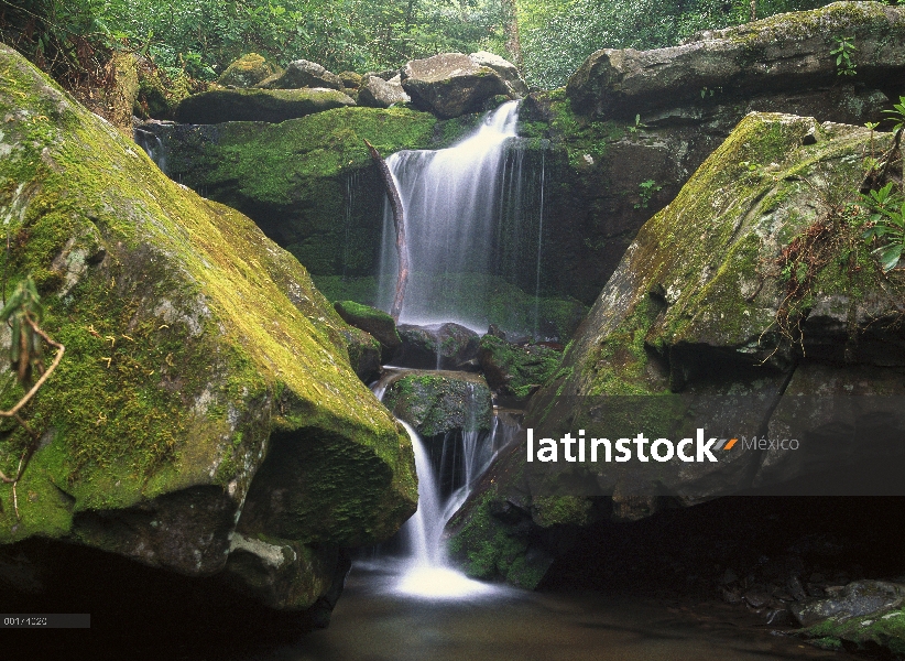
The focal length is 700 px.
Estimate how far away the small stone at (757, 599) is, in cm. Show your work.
Edge pixels: (743, 597), (771, 597)
Physical size ≈ 22.8 cm
Size in the image = 771 - 743 = 28 px
Depth = focal length · physical size / size in the image = 700 · 22.8 / 28 = 570.0 cm
